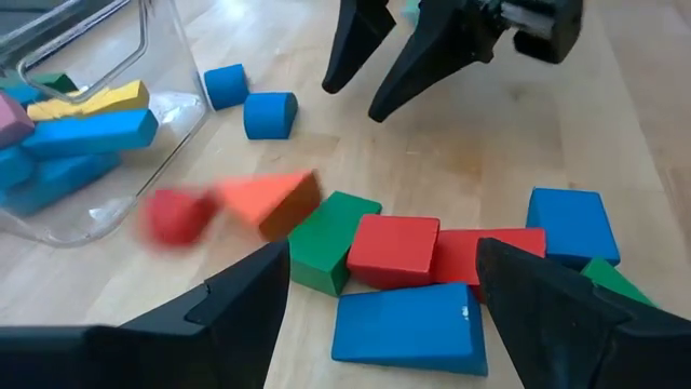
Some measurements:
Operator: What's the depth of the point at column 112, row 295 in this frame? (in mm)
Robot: 179mm.
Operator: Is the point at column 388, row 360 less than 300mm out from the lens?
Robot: Yes.
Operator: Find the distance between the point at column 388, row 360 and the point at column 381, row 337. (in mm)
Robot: 9mm.
